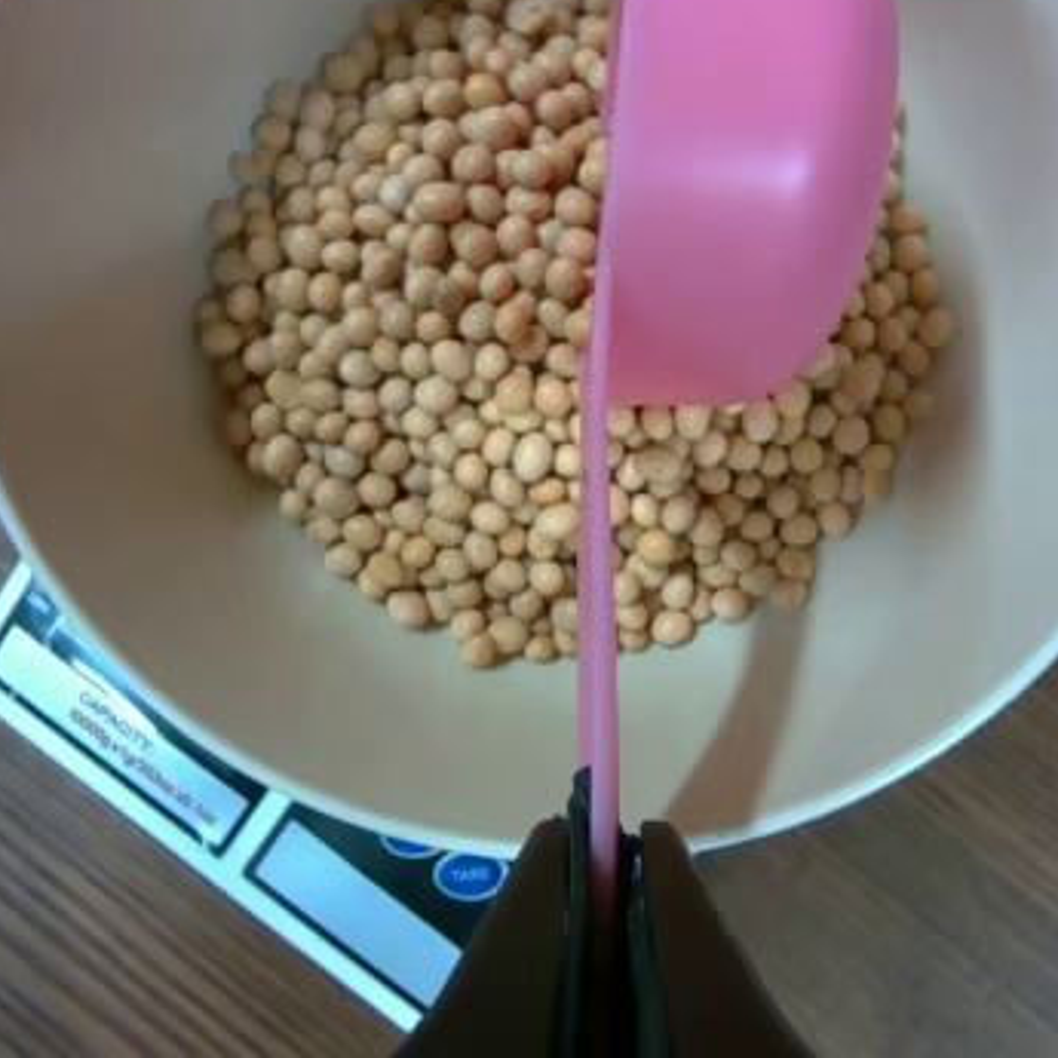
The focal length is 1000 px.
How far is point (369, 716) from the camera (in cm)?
14.5
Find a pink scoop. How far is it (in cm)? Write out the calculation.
Position in the image: (752, 59)
Edges: (599, 256), (856, 276)
Apparent span = sqrt((856 - 599)**2 + (276 - 256)**2) = 258 px
True span ~ 3.0 cm
Distance = focal length * true span / apparent span = 1000 * 3.0 / 258 = 11.6 cm
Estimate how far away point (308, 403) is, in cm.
17.0
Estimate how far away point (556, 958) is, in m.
0.066
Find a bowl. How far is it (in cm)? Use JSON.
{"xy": [118, 56], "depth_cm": 14.8}
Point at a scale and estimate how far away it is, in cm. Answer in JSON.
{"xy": [369, 900], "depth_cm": 20.6}
